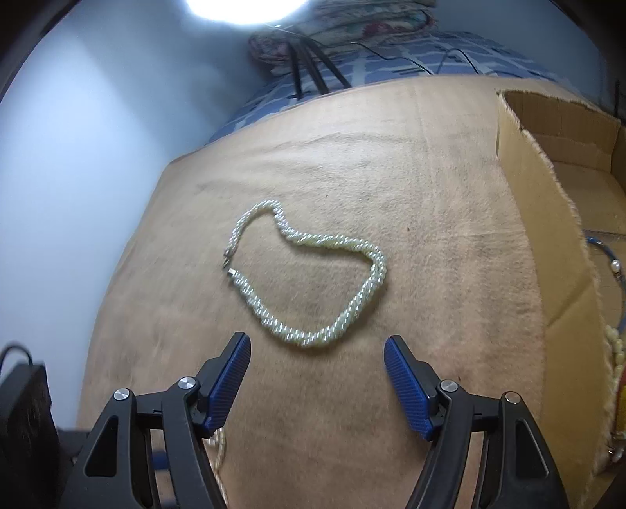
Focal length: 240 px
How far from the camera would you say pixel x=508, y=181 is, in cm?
Approximately 13cm.
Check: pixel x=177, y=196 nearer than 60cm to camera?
Yes.
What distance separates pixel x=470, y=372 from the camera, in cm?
Approximately 10cm.
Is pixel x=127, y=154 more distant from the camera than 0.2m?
Yes.
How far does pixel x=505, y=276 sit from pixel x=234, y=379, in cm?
Approximately 15cm.
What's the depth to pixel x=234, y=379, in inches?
Approximately 4in.
